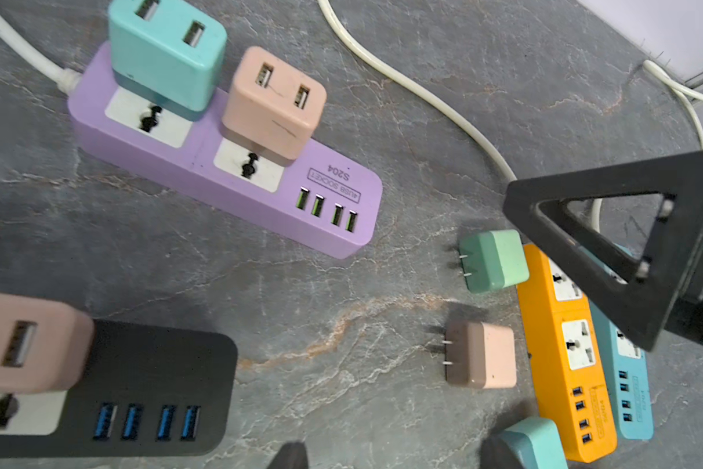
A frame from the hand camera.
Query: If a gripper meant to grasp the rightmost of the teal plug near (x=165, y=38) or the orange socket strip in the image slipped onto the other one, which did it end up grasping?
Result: the teal plug
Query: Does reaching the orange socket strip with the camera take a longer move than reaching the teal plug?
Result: yes
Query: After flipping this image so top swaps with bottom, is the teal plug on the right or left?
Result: left
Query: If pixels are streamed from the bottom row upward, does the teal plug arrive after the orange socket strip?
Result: yes
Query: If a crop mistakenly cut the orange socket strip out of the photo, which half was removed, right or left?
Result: right
